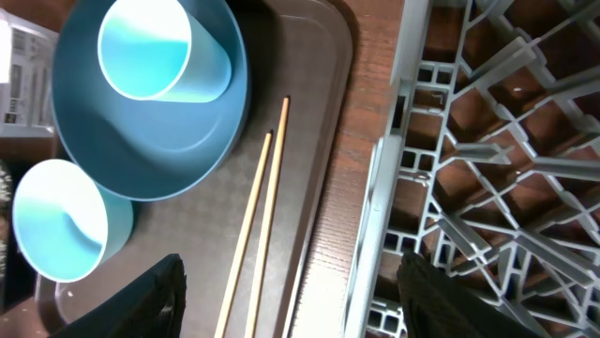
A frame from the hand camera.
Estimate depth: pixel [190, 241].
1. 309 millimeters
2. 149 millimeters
1
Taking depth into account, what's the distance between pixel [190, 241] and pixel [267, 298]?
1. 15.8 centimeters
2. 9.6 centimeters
2
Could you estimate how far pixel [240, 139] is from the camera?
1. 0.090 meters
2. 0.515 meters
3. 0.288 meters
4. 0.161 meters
3
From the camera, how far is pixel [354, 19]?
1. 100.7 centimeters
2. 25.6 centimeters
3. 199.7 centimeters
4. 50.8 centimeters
2
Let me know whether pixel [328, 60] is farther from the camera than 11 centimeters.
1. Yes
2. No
1
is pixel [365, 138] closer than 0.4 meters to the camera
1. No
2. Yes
2
